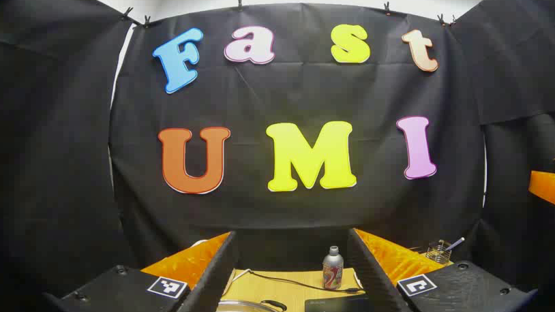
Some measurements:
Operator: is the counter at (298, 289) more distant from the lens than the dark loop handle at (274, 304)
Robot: yes
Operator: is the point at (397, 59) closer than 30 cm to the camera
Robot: no
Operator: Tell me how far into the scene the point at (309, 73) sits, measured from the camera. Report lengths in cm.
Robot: 78.5 cm
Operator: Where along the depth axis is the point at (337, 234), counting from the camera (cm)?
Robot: 76.7 cm
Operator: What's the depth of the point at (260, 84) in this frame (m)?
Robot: 0.793 m
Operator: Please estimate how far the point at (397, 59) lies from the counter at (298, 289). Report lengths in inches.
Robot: 42.6 in
